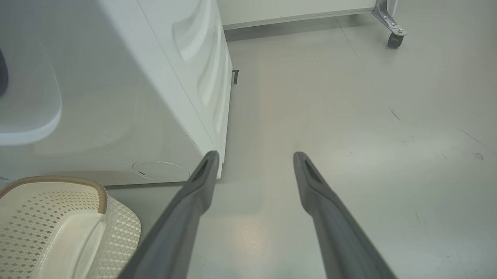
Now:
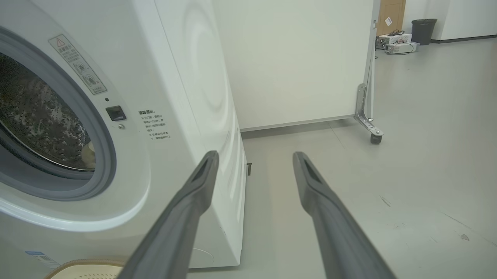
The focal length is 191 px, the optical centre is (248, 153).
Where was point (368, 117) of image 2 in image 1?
[390, 13]
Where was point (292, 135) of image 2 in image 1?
[291, 35]
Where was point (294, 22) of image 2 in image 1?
out of view
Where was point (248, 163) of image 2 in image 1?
[235, 70]
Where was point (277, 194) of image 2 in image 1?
[267, 106]
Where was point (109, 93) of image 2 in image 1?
out of view
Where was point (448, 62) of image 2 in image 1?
out of view
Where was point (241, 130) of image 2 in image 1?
[225, 27]
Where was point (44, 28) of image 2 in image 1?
out of view
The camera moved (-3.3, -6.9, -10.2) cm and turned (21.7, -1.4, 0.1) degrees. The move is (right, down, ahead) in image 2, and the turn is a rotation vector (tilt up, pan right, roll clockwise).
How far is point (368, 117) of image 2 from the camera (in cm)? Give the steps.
Same point in image 1: (390, 13)
Lens distortion: too large to triangulate
Depth ≈ 94.5 cm
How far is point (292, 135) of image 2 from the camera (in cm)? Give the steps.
Same point in image 1: (291, 35)
Lens distortion: small
With the camera's turn undone = (291, 35) rotated by (-21.7, 1.4, -0.1) degrees = (290, 119)
Shift in y = 119 − 135 = -16 px
Pixels from centre = 119 − 153 = -34 px
Depth = (focal length × move down − pixels from centre × move ahead) ÷ shift = (191 × (-6.9) − (-34) × (-10.2)) ÷ (-16) = (-1317.9 − 346.8) ÷ (-16) = -1664.7 ÷ (-16) = 104.0 cm
